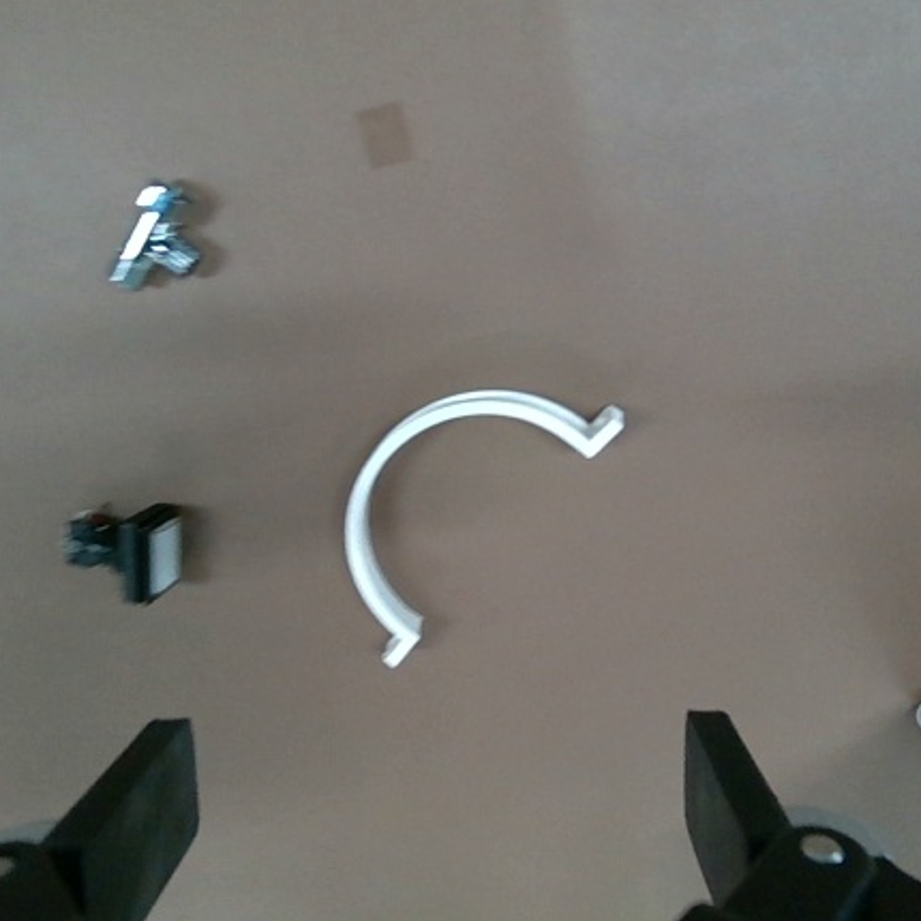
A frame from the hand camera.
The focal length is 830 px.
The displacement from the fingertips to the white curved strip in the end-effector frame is six centimetres right, three centimetres up and twenty-nine centimetres forward.
